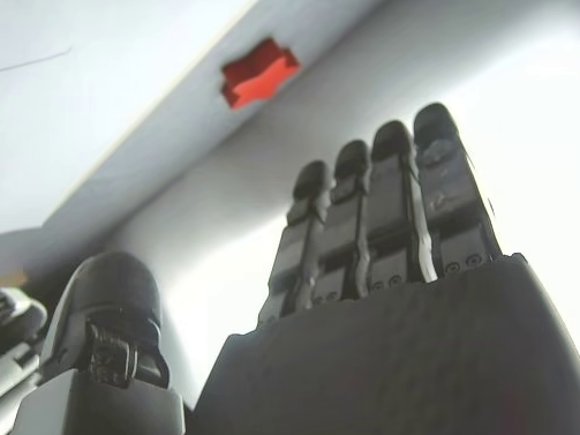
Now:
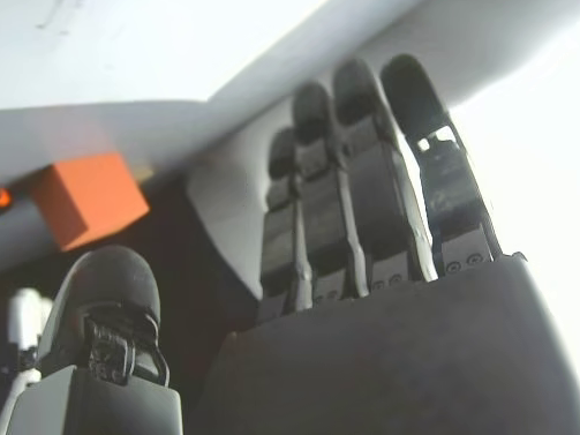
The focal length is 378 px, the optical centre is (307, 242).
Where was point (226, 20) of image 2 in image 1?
[1, 179]
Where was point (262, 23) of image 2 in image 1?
[54, 170]
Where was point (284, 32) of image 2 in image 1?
[95, 166]
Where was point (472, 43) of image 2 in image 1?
[309, 143]
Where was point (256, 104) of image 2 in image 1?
[124, 206]
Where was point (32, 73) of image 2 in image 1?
out of view
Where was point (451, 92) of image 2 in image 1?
hidden
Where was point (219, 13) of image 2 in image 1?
out of view
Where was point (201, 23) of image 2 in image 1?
out of view
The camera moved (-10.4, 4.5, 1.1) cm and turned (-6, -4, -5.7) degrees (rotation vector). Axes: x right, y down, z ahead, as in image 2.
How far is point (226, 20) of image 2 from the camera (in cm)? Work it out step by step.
Same point in image 1: (1, 179)
Lens distortion: small
With the camera's turn undone = (1, 179) rotated by (6, 4, 5.7) degrees = (44, 113)
Disparity in x = 44 - 226 = -182 px
Pixels from centre = 44 - 307 = -263 px
Depth = (focal length * move right - pixels from centre * move ahead) / disparity = (378 * (-10.4) - (-263) * 1.1) / (-182) = (-3931.2 - (-289.3)) / (-182) = -3641.9 / (-182) = 20.0 cm
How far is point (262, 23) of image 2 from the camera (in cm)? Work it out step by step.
Same point in image 1: (54, 170)
Lens distortion: small
With the camera's turn undone = (54, 170) rotated by (6, 4, 5.7) degrees = (94, 109)
Disparity in x = 94 - 262 = -168 px
Pixels from centre = 94 - 307 = -213 px
Depth = (focal length * move right - pixels from centre * move ahead) / disparity = (378 * (-10.4) - (-213) * 1.1) / (-168) = (-3931.2 - (-234.3)) / (-168) = -3696.9 / (-168) = 22.0 cm
